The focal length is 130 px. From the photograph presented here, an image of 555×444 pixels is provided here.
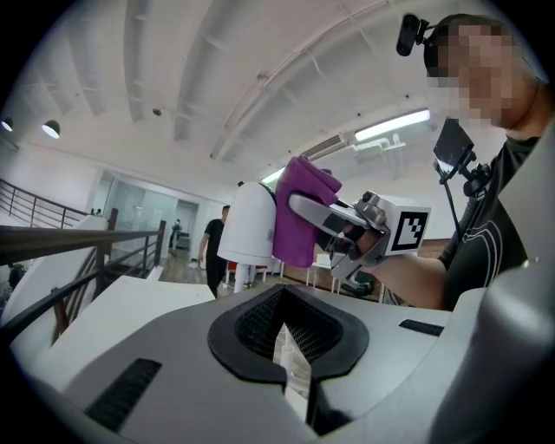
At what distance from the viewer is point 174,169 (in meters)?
3.071

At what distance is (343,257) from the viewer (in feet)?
0.610

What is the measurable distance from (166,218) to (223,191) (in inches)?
106.92

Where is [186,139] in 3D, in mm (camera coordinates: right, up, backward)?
(-2832, 2437, -3027)

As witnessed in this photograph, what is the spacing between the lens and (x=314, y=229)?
17.8 cm

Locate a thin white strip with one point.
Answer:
(290, 360)

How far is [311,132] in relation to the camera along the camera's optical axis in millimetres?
2483

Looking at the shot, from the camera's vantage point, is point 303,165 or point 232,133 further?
point 232,133

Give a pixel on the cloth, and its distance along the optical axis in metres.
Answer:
(297, 219), 0.177 metres

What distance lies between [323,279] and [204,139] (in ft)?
17.051

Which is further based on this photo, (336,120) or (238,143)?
(238,143)

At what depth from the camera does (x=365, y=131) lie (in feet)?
5.238

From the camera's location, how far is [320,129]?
7.579ft

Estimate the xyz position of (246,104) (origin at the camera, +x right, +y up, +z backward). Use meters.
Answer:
(-0.652, 2.143, -1.902)

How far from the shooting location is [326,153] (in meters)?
2.277

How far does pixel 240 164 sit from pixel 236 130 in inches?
60.83

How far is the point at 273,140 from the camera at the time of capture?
291.4cm

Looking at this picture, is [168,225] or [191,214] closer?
[168,225]

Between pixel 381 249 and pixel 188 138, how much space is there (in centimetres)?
475.1
